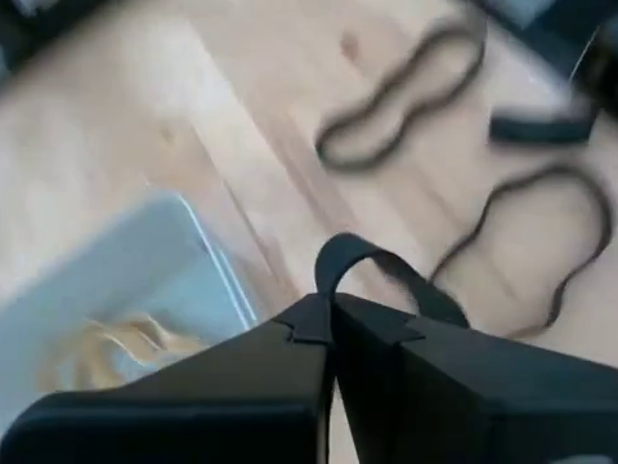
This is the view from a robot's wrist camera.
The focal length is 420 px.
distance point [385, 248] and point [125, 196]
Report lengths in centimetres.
22.8 cm.

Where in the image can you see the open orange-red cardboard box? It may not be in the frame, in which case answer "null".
null

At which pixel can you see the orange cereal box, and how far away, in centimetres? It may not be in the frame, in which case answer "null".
null

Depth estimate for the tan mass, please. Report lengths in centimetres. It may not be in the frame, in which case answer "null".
29.8 cm.

